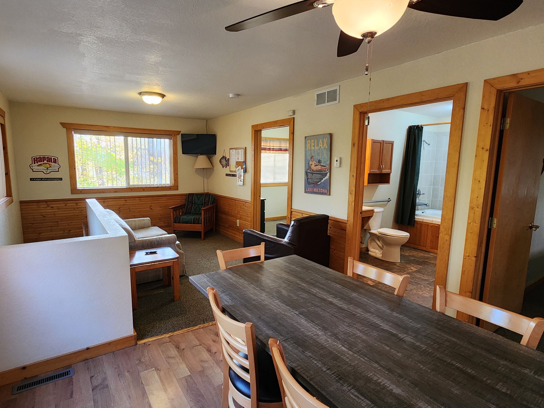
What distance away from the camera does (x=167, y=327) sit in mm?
2517

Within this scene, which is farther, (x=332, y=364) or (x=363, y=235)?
(x=363, y=235)

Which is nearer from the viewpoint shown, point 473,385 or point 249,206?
point 473,385

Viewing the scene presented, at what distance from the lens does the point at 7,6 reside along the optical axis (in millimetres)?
1678

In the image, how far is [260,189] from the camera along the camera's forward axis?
5452mm

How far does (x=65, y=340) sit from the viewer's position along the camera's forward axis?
1.96 metres

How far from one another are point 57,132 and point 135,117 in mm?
1360

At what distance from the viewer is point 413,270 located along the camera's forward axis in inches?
162

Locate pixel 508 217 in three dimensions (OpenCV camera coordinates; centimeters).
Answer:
(199, 12, 250)

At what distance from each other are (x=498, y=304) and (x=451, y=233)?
0.77 m

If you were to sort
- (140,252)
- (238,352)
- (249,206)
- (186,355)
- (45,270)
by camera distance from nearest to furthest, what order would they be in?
(238,352)
(45,270)
(186,355)
(140,252)
(249,206)

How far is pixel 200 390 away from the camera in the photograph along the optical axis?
1833 millimetres

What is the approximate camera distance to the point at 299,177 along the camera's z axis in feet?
13.4

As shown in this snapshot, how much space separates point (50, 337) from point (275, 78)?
3125 millimetres

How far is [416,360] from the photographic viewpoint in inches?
40.8

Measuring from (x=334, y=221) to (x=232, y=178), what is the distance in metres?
2.72

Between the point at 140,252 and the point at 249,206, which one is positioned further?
the point at 249,206

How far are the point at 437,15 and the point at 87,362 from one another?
3.40 metres

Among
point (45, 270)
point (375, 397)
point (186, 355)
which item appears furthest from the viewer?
point (186, 355)

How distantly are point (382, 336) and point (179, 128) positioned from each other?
19.2ft

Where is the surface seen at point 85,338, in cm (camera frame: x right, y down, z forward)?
(-139, 100, 203)

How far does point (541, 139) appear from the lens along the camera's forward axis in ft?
8.84

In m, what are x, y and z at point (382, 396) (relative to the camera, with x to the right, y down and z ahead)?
(0.33, 0.58, 0.86)
